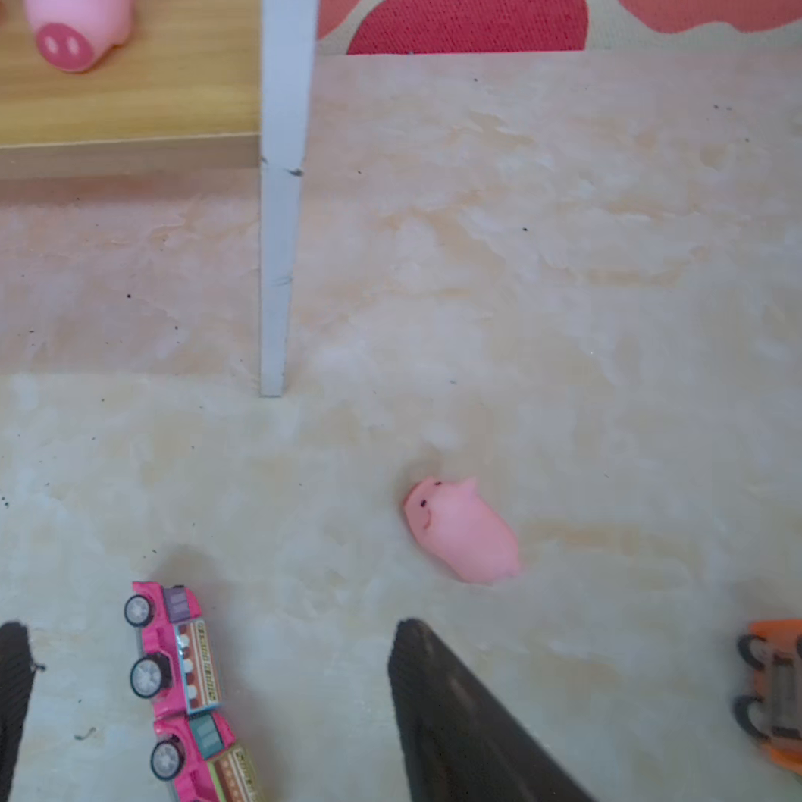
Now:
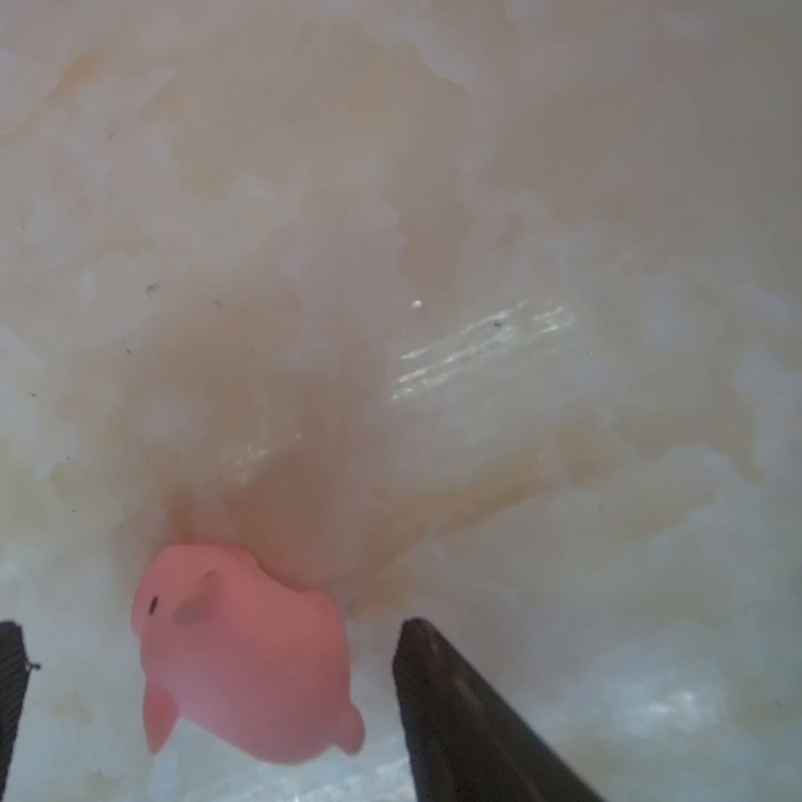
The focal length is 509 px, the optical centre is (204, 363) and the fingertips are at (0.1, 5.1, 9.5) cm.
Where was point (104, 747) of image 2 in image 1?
[344, 560]
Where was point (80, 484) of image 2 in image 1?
[384, 439]
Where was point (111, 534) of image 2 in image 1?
[392, 467]
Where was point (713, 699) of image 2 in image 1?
[664, 670]
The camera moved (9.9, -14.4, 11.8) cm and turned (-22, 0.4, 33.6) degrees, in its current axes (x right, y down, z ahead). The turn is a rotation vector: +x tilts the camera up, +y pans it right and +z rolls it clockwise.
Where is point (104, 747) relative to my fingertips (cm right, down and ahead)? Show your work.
Match in image 1: (344, 560)
Lens distortion: small
Corrected for the turn = (344, 560) rotated by (22, -0.4, -33.6) degrees = (363, 263)
Shift in y = 263 - 747 = -484 px
Pixels from centre = 263 - 363 = -100 px
Depth = (focal length * move down - pixels from centre * move ahead) / shift = (509 * (-14.4) - (-100) * 11.8) / (-484) = (-7329.6 - (-1180)) / (-484) = -6149.6 / (-484) = 12.7 cm
Right of the camera ~ -2.5 cm
Down from the camera ~ 9.0 cm
Offset = (right, down, depth) - fingertips = (-2.5, 9.0, 12.7) - (0.1, 5.1, 9.5) = (-2.6, 3.9, 3.2) cm
Between the fingers? no
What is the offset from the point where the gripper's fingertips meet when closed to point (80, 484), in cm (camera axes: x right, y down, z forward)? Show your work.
Match in image 1: (384, 439)
Lens distortion: small
Corrected for the turn = (384, 439) rotated by (22, -0.4, -33.6) degrees = (344, 133)
Shift in y = 133 - 484 = -351 px
Pixels from centre = 133 - 363 = -230 px
Depth = (focal length * move down - pixels from centre * move ahead) / shift = (509 * (-14.4) - (-230) * 11.8) / (-351) = (-7329.6 - (-2714)) / (-351) = -4615.6 / (-351) = 13.1 cm
Right of the camera ~ -3.2 cm
Down from the camera ~ 2.9 cm
Offset = (right, down, depth) - fingertips = (-3.2, 2.9, 13.1) - (0.1, 5.1, 9.5) = (-3.3, -2.2, 3.6) cm
Between the fingers? no
